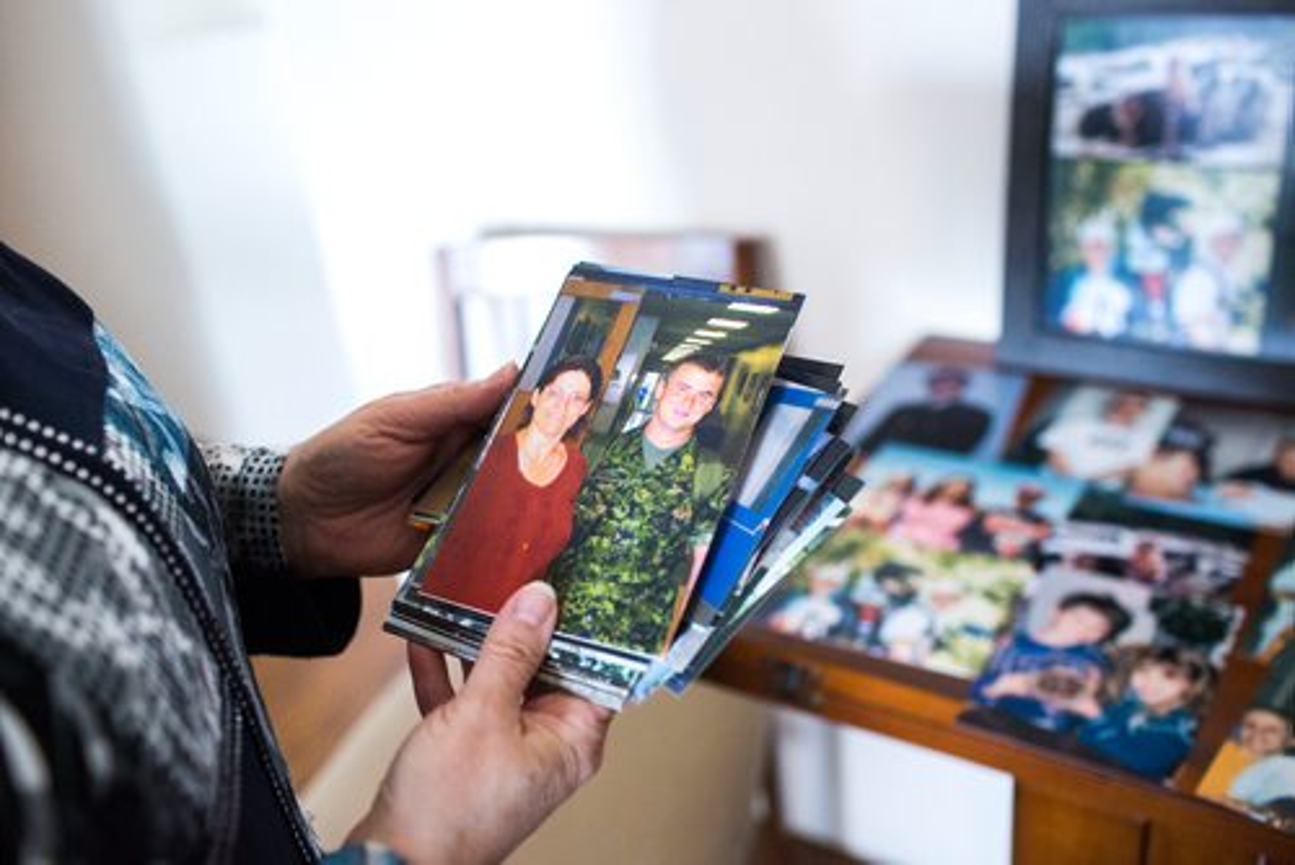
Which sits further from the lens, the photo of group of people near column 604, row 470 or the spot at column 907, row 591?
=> the spot at column 907, row 591
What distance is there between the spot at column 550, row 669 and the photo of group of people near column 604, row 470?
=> about 0.077 metres
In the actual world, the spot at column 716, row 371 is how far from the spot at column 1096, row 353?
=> about 0.357 metres
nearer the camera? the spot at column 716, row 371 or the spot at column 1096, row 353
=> the spot at column 716, row 371
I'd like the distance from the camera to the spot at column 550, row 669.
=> about 0.654 metres
